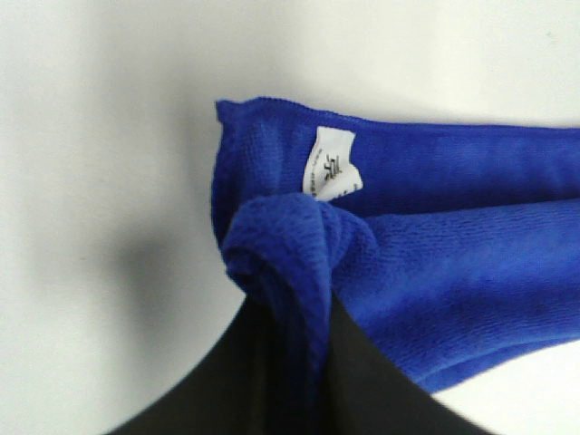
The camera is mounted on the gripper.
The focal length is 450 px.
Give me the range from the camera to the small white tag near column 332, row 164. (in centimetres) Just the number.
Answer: 19.3
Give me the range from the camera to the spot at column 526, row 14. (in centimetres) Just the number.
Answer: 21.7
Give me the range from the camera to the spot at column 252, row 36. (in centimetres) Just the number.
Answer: 18.4
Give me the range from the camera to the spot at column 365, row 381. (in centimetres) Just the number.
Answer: 7.4
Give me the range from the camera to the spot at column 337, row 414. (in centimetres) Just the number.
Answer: 6.5
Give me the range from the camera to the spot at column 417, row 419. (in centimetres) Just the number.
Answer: 6.2
